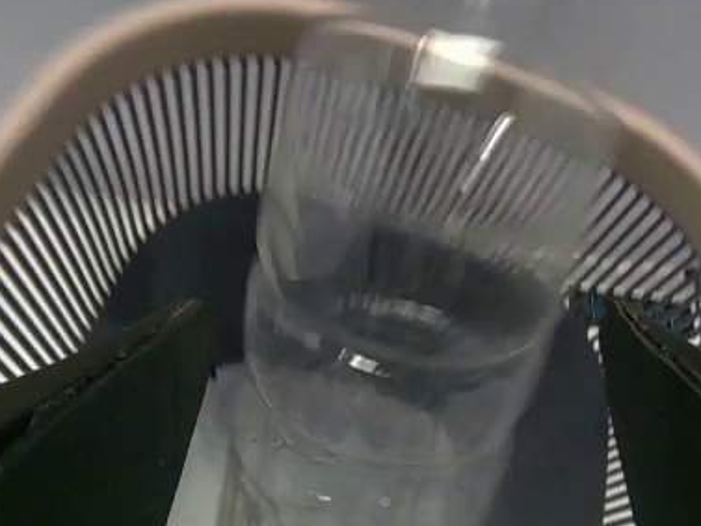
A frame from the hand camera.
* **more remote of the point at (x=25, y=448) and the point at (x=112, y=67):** the point at (x=112, y=67)
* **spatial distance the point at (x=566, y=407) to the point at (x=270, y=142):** 17.6 centimeters
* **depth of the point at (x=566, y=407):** 32.6 centimeters
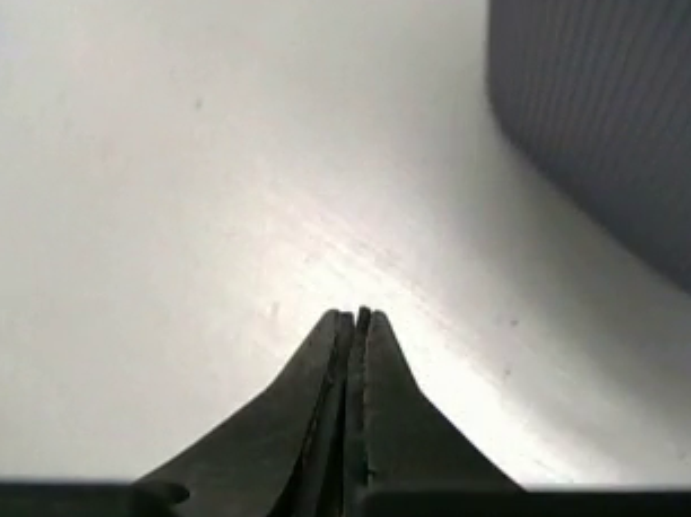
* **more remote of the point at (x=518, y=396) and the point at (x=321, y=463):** the point at (x=518, y=396)
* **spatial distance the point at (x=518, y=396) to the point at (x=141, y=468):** 16.6 centimeters
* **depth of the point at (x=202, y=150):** 43.5 centimeters
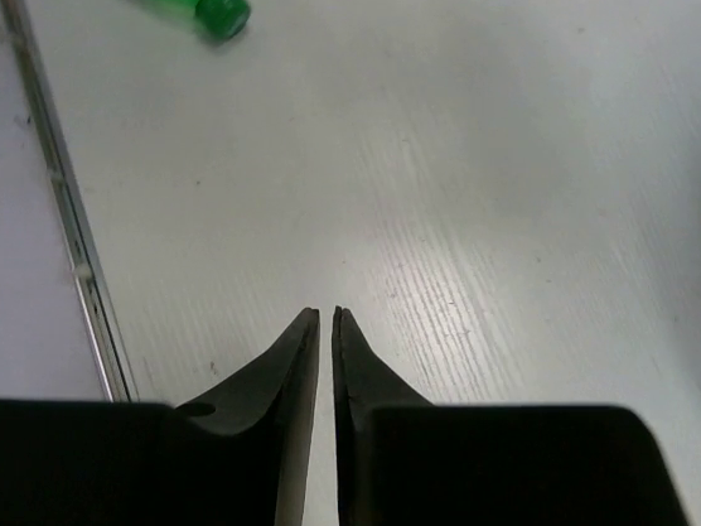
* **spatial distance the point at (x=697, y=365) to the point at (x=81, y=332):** 35.7 centimeters
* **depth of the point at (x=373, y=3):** 32.4 centimeters
